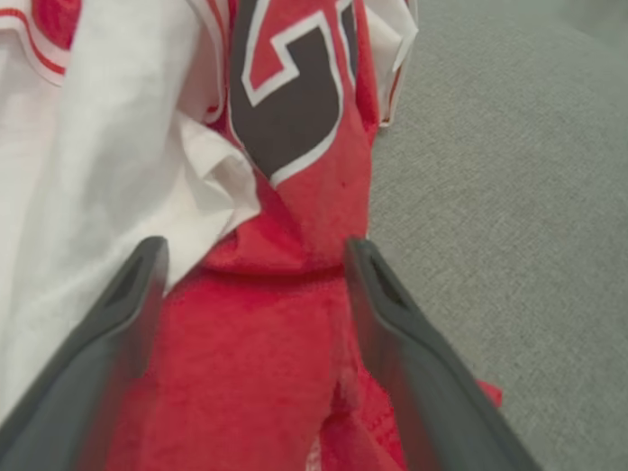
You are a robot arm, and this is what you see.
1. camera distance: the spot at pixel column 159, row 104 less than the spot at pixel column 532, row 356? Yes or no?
yes
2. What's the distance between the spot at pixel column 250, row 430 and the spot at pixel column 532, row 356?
Somewhere around 121 mm.
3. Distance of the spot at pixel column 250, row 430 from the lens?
The depth is 94 mm.
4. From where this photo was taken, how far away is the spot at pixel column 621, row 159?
Maybe 285 mm.
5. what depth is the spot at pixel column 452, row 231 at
Somewhere near 195 mm.
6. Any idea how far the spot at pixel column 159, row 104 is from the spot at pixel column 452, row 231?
Estimated: 139 mm.
